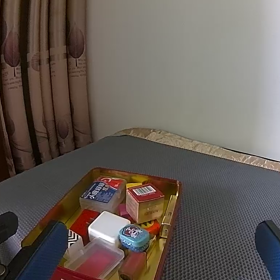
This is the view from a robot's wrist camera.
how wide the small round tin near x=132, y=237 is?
0.05 m
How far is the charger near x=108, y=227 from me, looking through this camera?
0.32 m
